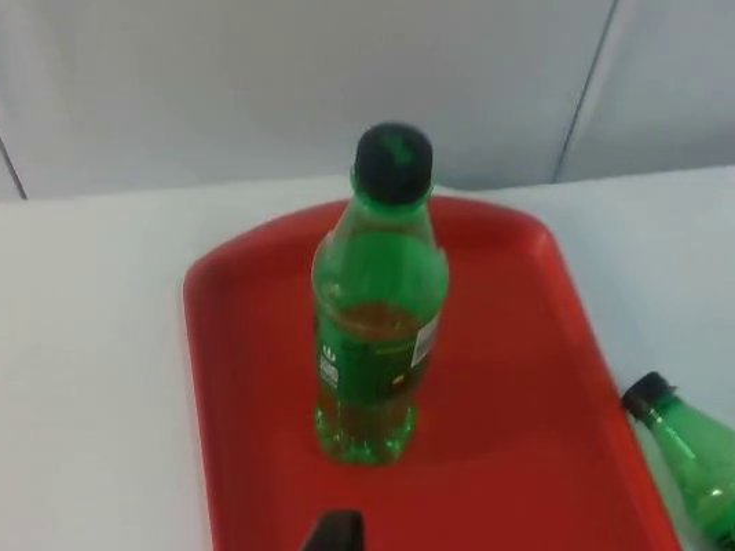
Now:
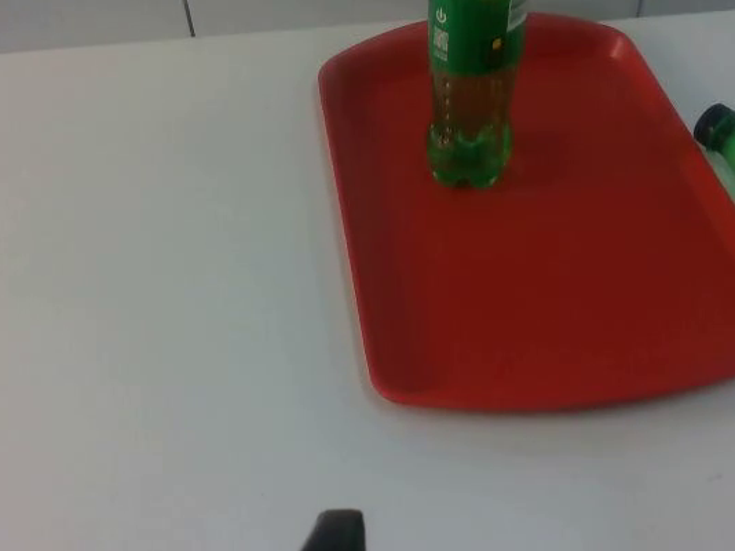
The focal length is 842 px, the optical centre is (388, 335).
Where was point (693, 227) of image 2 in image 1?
[618, 529]
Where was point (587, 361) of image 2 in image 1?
out of view
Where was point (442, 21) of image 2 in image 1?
[330, 358]
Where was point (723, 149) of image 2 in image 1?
[653, 426]
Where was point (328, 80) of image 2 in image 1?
[196, 293]
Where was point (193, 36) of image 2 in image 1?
[22, 199]
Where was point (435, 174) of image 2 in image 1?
[325, 449]
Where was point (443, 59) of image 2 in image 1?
[333, 386]
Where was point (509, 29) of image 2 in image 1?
[414, 364]
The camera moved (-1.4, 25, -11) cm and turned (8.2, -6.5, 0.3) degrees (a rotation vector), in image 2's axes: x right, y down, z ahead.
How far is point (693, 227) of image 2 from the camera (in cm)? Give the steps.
Same point in image 1: (618, 529)
Lens distortion: small
With the camera's turn undone = (618, 529) rotated by (-8.2, 6.5, -0.3) degrees = (739, 670)
Disparity in y = 670 - 227 = 443 px
Pixels from centre = 670 - 335 = 335 px
Depth = (focal length * move down - pixels from centre * move ahead) / disparity = (842 * 25 - 335 * (-11)) / 443 = (21050 - (-3685)) / 443 = 24735 / 443 = 55.8 cm
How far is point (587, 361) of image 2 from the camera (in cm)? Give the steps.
Same point in image 1: out of view, so can't triangulate
Depth by eye ≈ 49.1 cm
